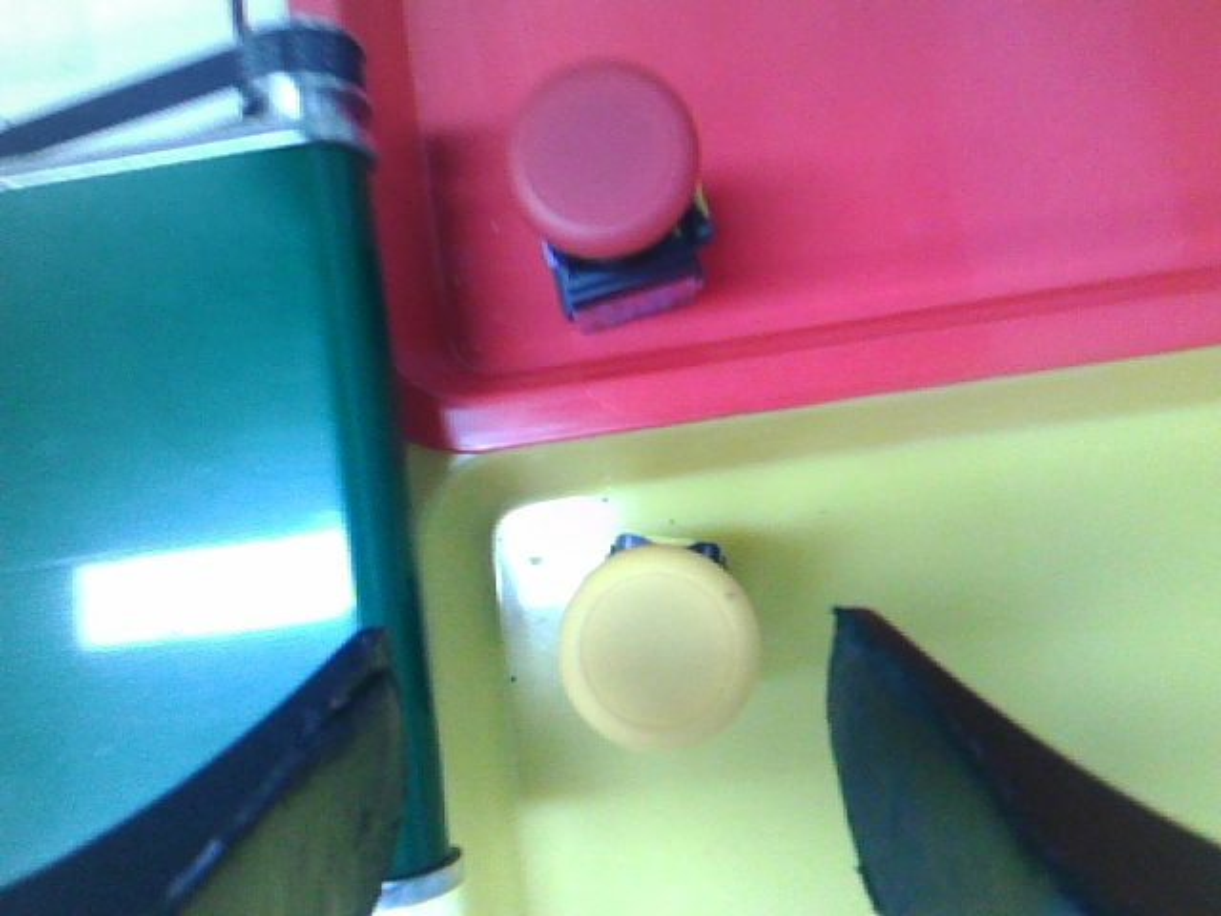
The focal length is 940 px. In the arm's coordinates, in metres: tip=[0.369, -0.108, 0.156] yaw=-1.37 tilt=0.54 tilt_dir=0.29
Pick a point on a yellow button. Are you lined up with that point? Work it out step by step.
Yellow button: pixel (659, 634)
Where the gripper would land: (644, 663)
Error right in the image ≈ 0.003 m
Error up in the image ≈ 0.005 m
Image right, in the arm's axes = (cos(yaw), sin(yaw)) = (cos(-1.37), sin(-1.37)) = (0.199, -0.980)
Image up, in the arm's axes = (-sin(yaw), cos(yaw)) = (0.980, 0.199)
Move = error right × image right + error up × image up = 0.003 × (0.199, -0.980) + 0.005 × (0.980, 0.199) = (0.005, -0.002) m
Goal = tip + move = (0.369, -0.108) + (0.005, -0.002) = (0.374, -0.110) m
Distance to move = √(0.005² + (-0.002)²) = 0.005 m
Lined up (within 0.02 m)? 0.005 < 0.02, so yes
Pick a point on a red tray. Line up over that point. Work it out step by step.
Red tray: pixel (964, 189)
Where the gripper would land: (644, 663)
Error right in the image ≈ 0.089 m
Error up in the image ≈ 0.122 m
Image right, in the arm's axes = (cos(yaw), sin(yaw)) = (cos(-1.37), sin(-1.37)) = (0.199, -0.980)
Image up, in the arm's axes = (-sin(yaw), cos(yaw)) = (0.980, 0.199)
Move = error right × image right + error up × image up = 0.089 × (0.199, -0.980) + 0.122 × (0.980, 0.199) = (0.137, -0.063) m
Goal = tip + move = (0.369, -0.108) + (0.137, -0.063) = (0.506, -0.171) m
Distance to move = √(0.137² + (-0.063)²) = 0.151 m
Lined up before moving (within 0.02 m)? 0.151 ≥ 0.02, so no
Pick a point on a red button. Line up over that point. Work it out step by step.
Red button: pixel (603, 144)
Where the gripper would land: (644, 663)
Error right in the image ≈ -0.005 m
Error up in the image ≈ 0.101 m
Image right, in the arm's axes = (cos(yaw), sin(yaw)) = (cos(-1.37), sin(-1.37)) = (0.199, -0.980)
Image up, in the arm's axes = (-sin(yaw), cos(yaw)) = (0.980, 0.199)
Move = error right × image right + error up × image up = -0.005 × (0.199, -0.980) + 0.101 × (0.980, 0.199) = (0.098, 0.025) m
Goal = tip + move = (0.369, -0.108) + (0.098, 0.025) = (0.467, -0.083) m
Distance to move = √(0.098² + 0.025²) = 0.101 m
Lined up before moving (within 0.02 m)? 0.101 ≥ 0.02, so no
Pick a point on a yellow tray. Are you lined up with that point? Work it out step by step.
Yellow tray: pixel (1027, 523)
Where the gripper would land: (644, 663)
Error right in the image ≈ 0.100 m
Error up in the image ≈ 0.031 m
Image right, in the arm's axes = (cos(yaw), sin(yaw)) = (cos(-1.37), sin(-1.37)) = (0.199, -0.980)
Image up, in the arm's axes = (-sin(yaw), cos(yaw)) = (0.980, 0.199)
Move = error right × image right + error up × image up = 0.100 × (0.199, -0.980) + 0.031 × (0.980, 0.199) = (0.050, -0.092) m
Goal = tip + move = (0.369, -0.108) + (0.050, -0.092) = (0.419, -0.200) m
Distance to move = √(0.050² + (-0.092)²) = 0.105 m
Lined up (within 0.02 m)? 0.105 ≥ 0.02, so no
